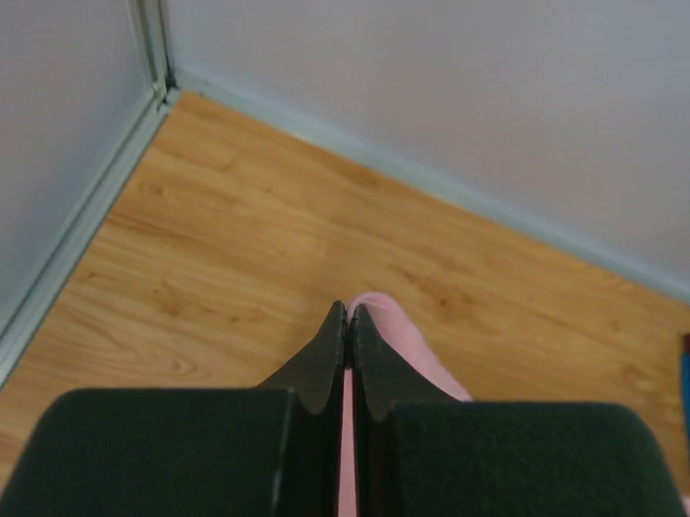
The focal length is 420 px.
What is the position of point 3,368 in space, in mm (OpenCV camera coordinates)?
(-337, 104, 402)

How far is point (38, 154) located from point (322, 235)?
0.309 metres

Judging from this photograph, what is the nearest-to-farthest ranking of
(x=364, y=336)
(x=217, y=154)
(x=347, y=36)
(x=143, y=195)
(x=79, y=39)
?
(x=364, y=336) < (x=79, y=39) < (x=347, y=36) < (x=143, y=195) < (x=217, y=154)

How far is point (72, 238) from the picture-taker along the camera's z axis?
1.508ft

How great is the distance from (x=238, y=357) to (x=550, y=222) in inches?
19.59

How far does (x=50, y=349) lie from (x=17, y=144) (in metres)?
0.198

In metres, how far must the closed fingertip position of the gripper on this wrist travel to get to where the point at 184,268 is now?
0.383

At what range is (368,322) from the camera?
130 millimetres

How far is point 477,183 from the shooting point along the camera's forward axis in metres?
0.616

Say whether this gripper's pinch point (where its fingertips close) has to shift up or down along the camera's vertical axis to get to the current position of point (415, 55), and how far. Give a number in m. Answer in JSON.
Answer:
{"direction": "up", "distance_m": 0.245}

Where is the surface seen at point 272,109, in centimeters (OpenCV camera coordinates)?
(-11.2, -21.4, 58.8)

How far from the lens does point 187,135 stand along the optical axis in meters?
0.540

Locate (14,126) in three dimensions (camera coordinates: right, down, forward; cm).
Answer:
(-29.1, -11.6, 35.8)

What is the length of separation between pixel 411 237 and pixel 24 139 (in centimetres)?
43.8

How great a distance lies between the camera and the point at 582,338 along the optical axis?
608 millimetres

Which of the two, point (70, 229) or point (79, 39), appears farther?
point (70, 229)

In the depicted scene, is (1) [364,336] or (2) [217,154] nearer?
(1) [364,336]

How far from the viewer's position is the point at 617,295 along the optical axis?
655 mm

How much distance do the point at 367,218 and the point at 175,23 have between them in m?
0.338

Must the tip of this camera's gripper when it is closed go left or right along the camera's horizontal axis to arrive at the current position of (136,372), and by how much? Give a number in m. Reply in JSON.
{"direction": "left", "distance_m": 0.222}

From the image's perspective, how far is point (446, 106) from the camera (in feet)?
1.658

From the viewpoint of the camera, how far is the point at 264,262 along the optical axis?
1.679 feet

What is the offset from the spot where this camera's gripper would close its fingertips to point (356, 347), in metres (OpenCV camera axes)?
(0.002, 0.001, -0.042)

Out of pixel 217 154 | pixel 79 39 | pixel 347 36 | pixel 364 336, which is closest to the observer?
pixel 364 336

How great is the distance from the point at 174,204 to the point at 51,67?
177mm

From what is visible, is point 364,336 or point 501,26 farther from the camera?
point 501,26

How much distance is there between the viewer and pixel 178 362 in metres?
0.446
